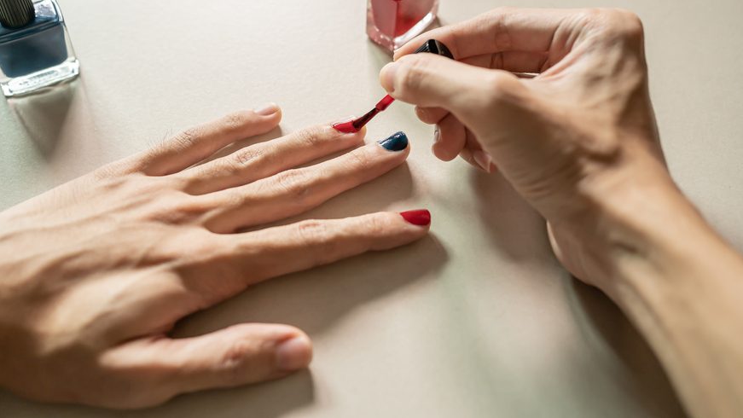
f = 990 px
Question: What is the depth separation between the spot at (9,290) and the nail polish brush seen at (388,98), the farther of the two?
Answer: 2.2 inches

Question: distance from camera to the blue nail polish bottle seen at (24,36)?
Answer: 16.1 inches

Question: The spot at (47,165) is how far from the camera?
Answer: 16.3 inches

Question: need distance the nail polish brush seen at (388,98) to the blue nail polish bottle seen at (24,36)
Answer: 6.0 inches

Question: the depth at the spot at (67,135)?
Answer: 16.7 inches

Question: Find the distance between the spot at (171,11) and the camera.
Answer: 18.4 inches

